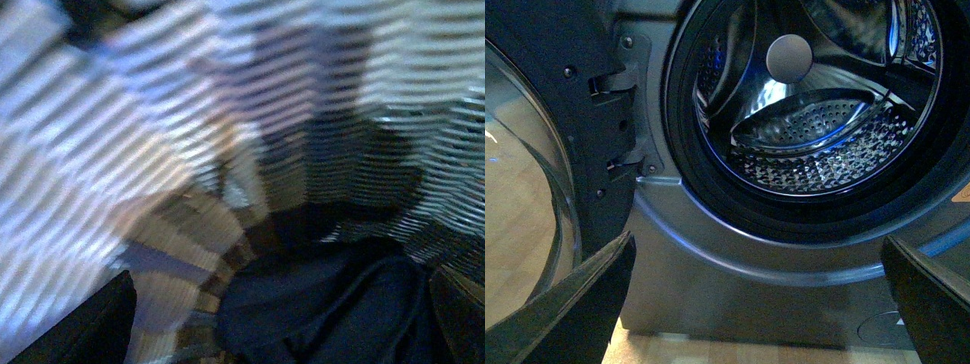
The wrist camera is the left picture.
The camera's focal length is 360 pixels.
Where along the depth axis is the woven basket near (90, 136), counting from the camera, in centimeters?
13.8 centimeters
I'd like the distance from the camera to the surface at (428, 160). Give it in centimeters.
23.6 centimeters
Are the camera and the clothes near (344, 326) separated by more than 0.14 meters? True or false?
true
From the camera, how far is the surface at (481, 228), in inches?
11.1 inches
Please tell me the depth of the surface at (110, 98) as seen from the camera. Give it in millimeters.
130 millimeters
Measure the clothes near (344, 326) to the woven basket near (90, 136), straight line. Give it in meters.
0.256 meters
